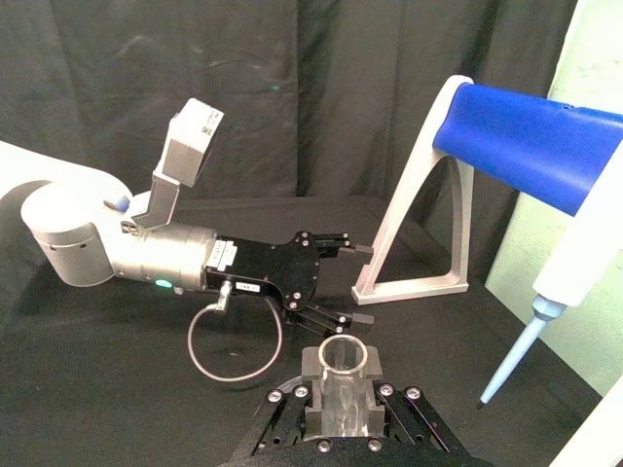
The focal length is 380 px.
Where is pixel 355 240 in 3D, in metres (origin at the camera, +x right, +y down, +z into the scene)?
(0.077, 0.011, 0.661)

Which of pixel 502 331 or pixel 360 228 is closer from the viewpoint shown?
pixel 502 331

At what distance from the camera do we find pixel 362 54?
695mm

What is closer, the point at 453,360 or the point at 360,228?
the point at 453,360

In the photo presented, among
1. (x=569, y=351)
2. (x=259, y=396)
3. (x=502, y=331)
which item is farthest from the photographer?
(x=569, y=351)

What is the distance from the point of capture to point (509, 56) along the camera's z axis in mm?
718

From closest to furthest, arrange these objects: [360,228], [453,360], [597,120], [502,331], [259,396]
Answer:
[597,120], [259,396], [453,360], [502,331], [360,228]

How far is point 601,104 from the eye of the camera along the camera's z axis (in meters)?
0.662

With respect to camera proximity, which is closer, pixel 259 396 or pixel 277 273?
pixel 277 273

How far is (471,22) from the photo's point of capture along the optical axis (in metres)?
0.689

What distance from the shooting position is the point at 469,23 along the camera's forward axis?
68.9cm

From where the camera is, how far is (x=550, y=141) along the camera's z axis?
285 mm

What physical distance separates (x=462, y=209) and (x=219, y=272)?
0.305 m

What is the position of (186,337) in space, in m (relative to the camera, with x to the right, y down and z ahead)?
(-0.136, 0.113, 0.419)

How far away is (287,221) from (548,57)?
57.7 centimetres

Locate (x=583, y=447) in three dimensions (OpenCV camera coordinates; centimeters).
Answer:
(16.7, 13.1, 23.3)

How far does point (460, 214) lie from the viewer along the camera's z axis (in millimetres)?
474

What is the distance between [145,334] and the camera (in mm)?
418

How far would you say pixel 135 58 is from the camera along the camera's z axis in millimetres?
631

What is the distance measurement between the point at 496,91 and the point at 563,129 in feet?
0.293

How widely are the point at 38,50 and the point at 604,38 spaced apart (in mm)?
938

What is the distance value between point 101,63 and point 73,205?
1.426 ft

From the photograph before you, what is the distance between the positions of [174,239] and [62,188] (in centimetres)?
10.5
